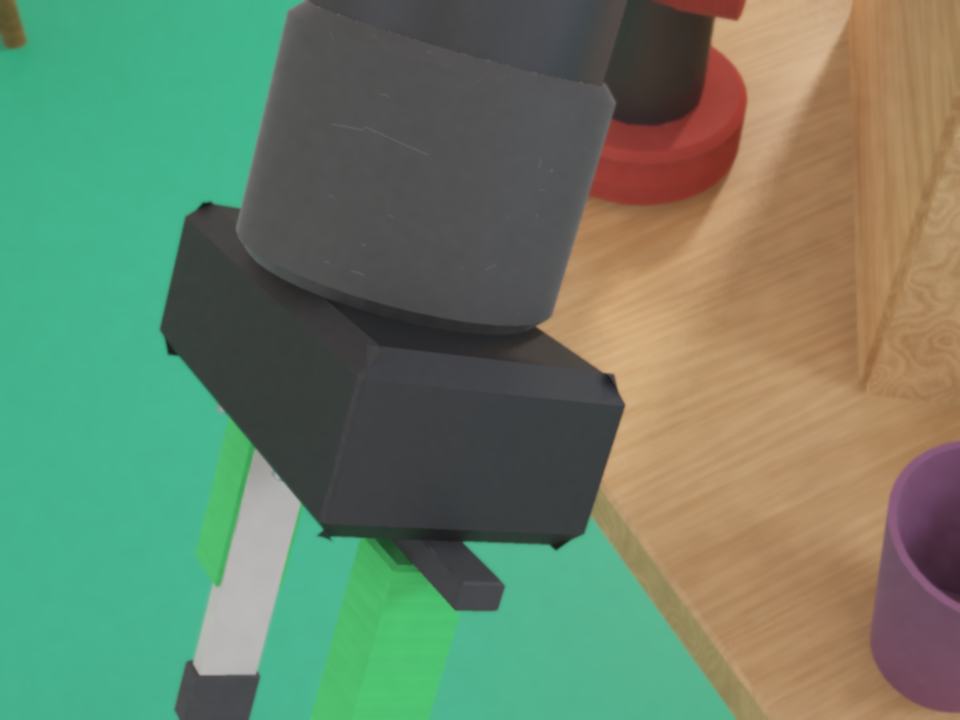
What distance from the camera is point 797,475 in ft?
1.98

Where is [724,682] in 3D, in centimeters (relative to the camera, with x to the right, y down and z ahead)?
(9.5, 12.5, 56.2)

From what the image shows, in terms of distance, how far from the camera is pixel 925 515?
0.53 meters

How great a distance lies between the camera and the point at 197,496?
1331 mm

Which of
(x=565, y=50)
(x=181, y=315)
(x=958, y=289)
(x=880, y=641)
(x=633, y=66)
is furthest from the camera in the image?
(x=633, y=66)

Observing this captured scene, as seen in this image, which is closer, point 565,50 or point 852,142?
point 565,50

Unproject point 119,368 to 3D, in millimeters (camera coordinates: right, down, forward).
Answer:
(-354, 8, 1426)

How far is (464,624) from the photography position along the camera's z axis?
124.8 cm

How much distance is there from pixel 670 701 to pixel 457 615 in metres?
0.96

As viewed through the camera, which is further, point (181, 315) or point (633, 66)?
point (633, 66)

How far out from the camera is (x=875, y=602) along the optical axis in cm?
53.5

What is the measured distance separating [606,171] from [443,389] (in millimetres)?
447

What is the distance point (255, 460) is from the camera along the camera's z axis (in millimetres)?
336

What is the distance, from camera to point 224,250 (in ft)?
1.00

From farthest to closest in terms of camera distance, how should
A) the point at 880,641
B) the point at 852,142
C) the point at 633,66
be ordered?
1. the point at 852,142
2. the point at 633,66
3. the point at 880,641

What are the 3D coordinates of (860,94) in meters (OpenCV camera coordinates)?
(0.190, -0.133, 0.725)

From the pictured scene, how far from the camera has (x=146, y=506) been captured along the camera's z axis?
132.4 cm

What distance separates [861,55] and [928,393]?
0.663ft

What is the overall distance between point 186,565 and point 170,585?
0.92 inches

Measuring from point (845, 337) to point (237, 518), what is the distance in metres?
0.39

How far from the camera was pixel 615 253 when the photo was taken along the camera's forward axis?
68.5 cm

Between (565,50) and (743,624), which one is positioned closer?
(565,50)

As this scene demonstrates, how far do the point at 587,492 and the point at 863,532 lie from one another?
1.107 feet
